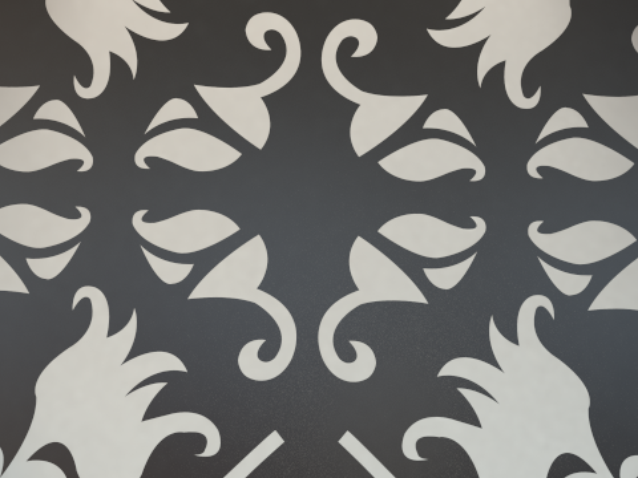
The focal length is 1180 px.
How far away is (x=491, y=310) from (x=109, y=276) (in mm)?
1064

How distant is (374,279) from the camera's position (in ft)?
10.8

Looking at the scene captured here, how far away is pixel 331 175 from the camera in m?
3.34

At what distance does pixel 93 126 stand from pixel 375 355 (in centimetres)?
102

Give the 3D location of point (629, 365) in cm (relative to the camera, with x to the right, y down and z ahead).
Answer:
(85, 35, 332)

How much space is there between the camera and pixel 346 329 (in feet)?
10.8

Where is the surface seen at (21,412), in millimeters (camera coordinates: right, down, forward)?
(-814, 476, 3194)

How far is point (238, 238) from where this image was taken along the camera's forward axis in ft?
10.8

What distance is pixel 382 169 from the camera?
3.35 m

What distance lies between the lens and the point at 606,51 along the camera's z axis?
3440mm

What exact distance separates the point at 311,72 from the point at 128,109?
0.54 meters

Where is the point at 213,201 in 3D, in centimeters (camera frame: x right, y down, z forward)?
(-30, -11, 331)

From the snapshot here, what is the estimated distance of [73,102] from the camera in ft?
10.9

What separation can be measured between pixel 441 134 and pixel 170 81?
2.58 ft

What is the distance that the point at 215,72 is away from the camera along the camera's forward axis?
336 centimetres

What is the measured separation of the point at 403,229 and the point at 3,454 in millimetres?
1267

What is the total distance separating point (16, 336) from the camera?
127 inches

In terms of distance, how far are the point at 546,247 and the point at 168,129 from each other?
1.12 metres
